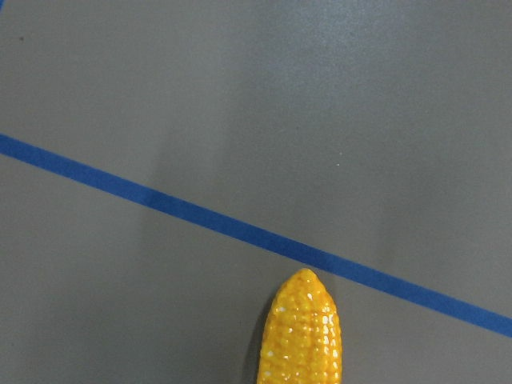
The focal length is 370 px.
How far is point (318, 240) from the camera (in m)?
0.199
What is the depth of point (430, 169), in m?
0.198
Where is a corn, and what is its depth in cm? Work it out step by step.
Position in the image: (301, 344)
Edges: (265, 326), (339, 326)
Size in the image = 339 - 265 = 74 px
True size ≈ 3.5 cm
Depth = focal length · true size / size in the image = 370 · 3.5 / 74 = 17.5 cm
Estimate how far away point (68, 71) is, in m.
0.195
